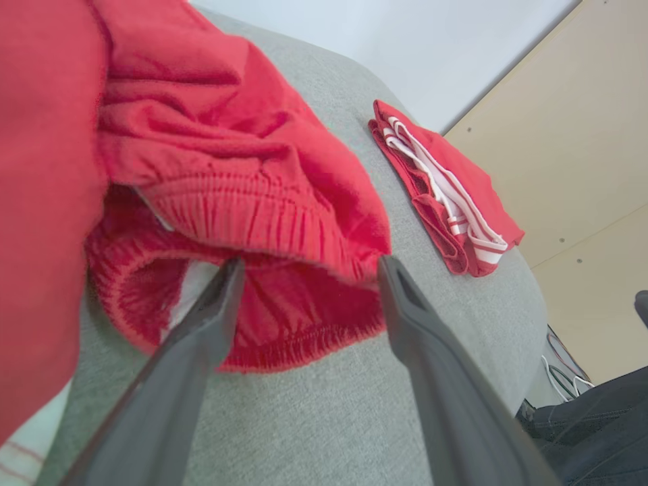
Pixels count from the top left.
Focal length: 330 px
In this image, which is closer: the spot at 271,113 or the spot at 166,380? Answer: the spot at 166,380
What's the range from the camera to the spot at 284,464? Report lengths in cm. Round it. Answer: 13 cm
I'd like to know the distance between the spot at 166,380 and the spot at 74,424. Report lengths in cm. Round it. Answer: 6 cm
